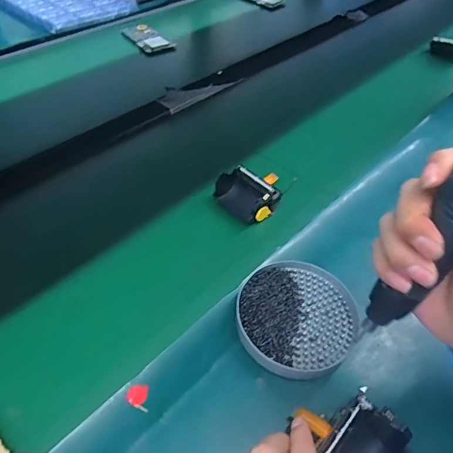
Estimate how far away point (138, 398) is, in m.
0.34
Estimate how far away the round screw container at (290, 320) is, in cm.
39.5
